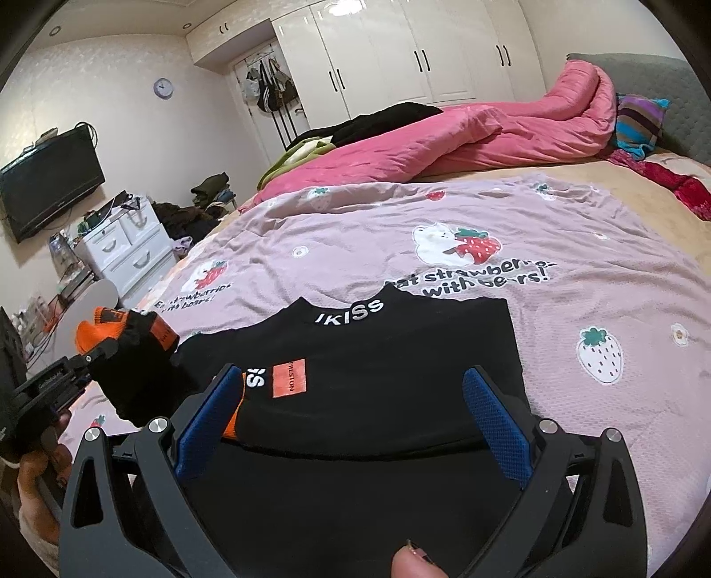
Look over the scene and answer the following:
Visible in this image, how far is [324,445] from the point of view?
0.690 feet

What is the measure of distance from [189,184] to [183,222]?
2.322 ft

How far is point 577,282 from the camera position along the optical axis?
271 mm

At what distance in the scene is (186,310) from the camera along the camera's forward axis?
1.664ft

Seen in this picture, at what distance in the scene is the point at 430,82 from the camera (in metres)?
1.84

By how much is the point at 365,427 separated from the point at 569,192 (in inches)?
25.52

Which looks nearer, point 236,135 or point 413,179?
point 413,179

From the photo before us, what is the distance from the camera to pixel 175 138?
1.79 metres

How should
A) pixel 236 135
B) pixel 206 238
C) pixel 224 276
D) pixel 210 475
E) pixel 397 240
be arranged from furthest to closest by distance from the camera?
pixel 236 135
pixel 206 238
pixel 224 276
pixel 397 240
pixel 210 475

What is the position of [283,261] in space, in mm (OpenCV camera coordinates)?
(-140, -60, 529)

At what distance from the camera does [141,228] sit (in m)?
1.26

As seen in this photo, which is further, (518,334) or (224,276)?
(224,276)

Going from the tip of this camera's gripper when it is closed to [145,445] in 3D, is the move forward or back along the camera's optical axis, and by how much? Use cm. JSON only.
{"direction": "back", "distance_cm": 7.7}

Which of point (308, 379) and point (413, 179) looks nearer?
point (308, 379)

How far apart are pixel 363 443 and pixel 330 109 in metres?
2.70

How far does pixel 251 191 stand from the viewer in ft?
9.61

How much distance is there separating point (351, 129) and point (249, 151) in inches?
101.60

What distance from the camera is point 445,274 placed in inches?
14.80

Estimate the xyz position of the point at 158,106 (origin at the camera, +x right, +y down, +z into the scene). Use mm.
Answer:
(-1749, -1665, 1524)

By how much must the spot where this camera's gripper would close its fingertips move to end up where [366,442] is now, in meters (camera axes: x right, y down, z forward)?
(0.010, 0.090, 0.075)

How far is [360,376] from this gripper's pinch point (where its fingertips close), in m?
0.15

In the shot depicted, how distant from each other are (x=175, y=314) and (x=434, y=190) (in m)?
0.71

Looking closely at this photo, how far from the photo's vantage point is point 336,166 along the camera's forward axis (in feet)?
2.68

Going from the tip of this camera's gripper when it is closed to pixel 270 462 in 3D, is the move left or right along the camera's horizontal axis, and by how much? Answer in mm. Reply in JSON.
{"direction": "left", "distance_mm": 80}

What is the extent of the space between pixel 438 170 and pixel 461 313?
0.65 meters

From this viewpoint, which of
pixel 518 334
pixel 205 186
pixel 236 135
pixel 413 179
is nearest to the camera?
pixel 518 334

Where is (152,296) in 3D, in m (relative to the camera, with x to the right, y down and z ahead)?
(-0.638, 0.014, 0.692)
